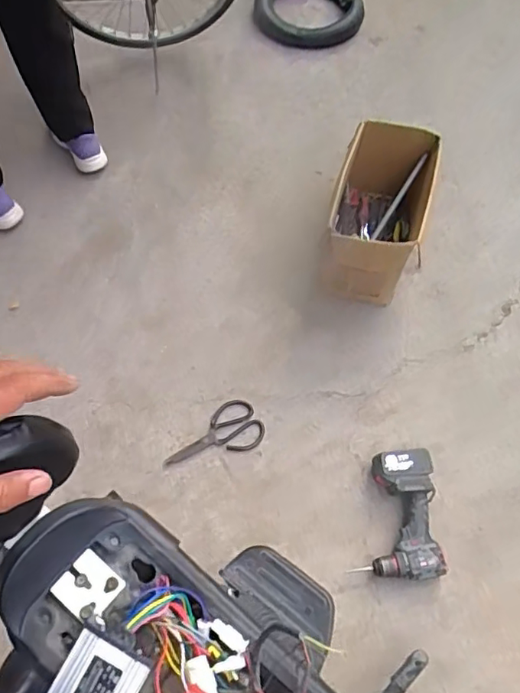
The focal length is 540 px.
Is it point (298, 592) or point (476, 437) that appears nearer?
point (298, 592)

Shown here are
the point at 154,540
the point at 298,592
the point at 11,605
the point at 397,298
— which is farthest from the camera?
the point at 397,298

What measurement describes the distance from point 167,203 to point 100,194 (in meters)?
0.192

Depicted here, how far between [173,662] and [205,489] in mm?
627

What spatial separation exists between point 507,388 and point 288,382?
1.672 feet

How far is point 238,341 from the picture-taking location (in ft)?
4.235

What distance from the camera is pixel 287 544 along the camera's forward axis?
1.096 metres

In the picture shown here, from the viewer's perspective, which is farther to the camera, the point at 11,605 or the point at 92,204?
the point at 92,204

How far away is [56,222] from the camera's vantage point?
1.424 m

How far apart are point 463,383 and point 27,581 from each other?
1.042 metres

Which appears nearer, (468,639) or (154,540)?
(154,540)

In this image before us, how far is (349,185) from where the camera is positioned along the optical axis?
1.411m

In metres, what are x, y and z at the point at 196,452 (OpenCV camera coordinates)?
(-0.136, 0.226, 1.156)

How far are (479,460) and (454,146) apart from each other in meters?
0.927

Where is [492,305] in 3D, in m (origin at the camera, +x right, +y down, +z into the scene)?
(0.574, -0.101, 1.338)

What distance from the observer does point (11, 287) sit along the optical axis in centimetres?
134.2

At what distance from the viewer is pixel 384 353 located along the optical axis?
1.277 m

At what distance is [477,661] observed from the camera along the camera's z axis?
100.0 cm

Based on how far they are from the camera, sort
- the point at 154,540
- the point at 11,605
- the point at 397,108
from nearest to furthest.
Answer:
1. the point at 11,605
2. the point at 154,540
3. the point at 397,108

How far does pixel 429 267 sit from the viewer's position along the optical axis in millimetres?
1379

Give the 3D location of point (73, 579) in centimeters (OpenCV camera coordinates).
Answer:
(-18.1, 22.6, 52.5)

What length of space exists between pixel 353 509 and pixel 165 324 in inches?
23.76

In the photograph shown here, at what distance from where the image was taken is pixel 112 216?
1423mm
